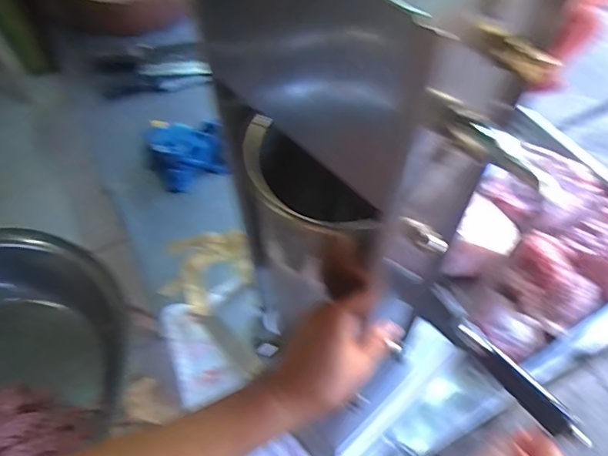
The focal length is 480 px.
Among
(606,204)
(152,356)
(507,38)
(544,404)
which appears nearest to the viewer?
(507,38)

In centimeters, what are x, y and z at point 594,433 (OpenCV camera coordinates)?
(78.7, 55.6, 130.3)

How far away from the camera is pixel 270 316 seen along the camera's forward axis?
0.72 meters

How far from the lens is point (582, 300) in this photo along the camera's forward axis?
0.71 metres

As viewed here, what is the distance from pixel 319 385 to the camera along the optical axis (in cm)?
38.5

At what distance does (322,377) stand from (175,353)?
0.40m

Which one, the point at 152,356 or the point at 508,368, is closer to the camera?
the point at 508,368

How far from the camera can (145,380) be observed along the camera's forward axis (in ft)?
3.17

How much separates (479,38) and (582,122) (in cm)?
206.1

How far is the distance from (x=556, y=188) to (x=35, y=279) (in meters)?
1.03

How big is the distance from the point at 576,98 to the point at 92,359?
206.2 cm

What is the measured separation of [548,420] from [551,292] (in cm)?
39.7

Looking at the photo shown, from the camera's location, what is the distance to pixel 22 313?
103.2cm

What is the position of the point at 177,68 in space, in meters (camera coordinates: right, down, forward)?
(-0.281, -0.352, 1.066)

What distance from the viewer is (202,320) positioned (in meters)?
0.75

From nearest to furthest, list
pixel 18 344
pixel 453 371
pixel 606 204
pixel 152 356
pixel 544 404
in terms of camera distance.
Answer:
pixel 544 404 < pixel 453 371 < pixel 606 204 < pixel 18 344 < pixel 152 356

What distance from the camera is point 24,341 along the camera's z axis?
1021 millimetres

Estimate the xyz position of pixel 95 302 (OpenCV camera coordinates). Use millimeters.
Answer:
(-462, 165, 1067)

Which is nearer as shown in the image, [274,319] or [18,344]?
[274,319]

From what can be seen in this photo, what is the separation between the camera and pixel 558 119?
6.652ft

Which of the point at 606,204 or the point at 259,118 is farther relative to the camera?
the point at 606,204

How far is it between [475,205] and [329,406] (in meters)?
0.78

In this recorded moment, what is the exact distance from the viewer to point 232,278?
797 mm
